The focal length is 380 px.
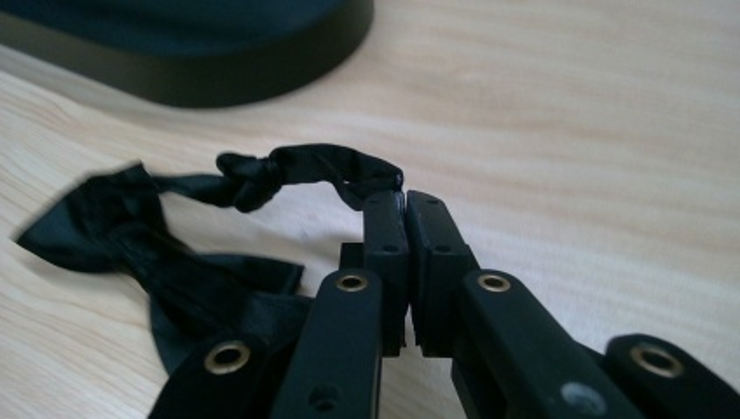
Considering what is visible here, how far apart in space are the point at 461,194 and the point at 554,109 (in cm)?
6.4

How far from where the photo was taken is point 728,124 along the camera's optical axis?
0.519 ft

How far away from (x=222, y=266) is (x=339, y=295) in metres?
0.056

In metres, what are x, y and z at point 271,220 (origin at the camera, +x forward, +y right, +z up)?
(0.141, -0.036, -0.004)

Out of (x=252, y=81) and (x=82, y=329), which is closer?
(x=82, y=329)

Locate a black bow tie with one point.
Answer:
(149, 254)

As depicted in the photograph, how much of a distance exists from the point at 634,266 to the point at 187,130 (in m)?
0.184

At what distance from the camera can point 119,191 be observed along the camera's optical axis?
0.414 ft

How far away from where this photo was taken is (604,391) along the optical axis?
47 mm

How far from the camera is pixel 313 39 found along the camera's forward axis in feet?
0.530

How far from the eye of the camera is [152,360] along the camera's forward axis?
0.106 m

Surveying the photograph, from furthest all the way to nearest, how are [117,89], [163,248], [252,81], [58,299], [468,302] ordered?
[117,89], [252,81], [58,299], [163,248], [468,302]

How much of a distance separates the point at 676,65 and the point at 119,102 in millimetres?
267

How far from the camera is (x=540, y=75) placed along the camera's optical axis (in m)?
0.178

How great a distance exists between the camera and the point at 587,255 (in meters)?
0.130

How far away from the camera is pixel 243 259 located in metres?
0.113

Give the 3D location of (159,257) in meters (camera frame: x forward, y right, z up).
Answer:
(0.105, -0.058, -0.013)

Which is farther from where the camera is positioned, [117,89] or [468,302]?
[117,89]
